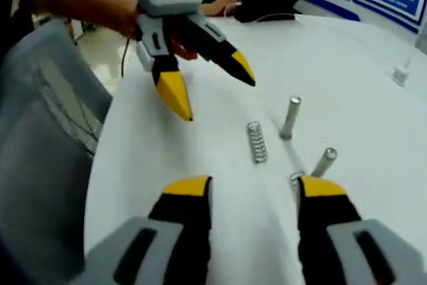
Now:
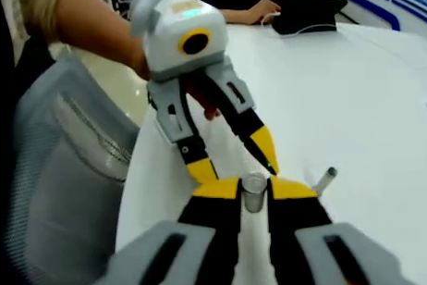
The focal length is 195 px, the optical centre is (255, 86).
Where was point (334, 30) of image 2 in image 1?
[292, 19]
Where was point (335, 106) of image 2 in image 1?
[296, 72]
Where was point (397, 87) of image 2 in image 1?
[355, 60]
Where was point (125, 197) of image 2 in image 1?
[97, 157]
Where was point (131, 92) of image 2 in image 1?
hidden
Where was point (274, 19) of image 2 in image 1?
[235, 9]
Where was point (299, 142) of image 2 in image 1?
[264, 97]
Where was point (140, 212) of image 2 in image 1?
[113, 168]
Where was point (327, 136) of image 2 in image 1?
[290, 93]
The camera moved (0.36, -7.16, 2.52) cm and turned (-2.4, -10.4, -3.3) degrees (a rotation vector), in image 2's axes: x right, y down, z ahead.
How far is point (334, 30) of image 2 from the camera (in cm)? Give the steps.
In image 1: (292, 19)
Lens distortion: too large to triangulate
Estimated depth ≈ 61.9 cm
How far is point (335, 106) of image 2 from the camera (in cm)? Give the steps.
In image 1: (296, 72)
Lens distortion: too large to triangulate
Estimated depth ≈ 32.2 cm
